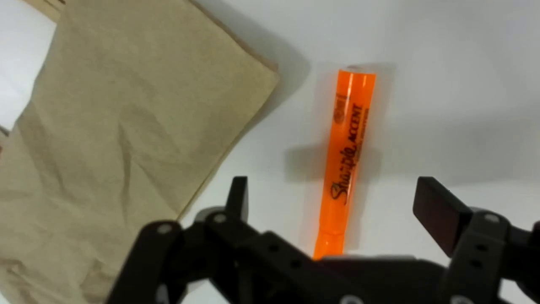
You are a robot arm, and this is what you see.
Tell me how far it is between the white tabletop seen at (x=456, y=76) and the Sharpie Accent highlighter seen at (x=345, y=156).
Around 0.069m
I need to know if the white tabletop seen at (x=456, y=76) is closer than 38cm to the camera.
Yes
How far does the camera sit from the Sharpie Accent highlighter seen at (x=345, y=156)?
Around 0.161m
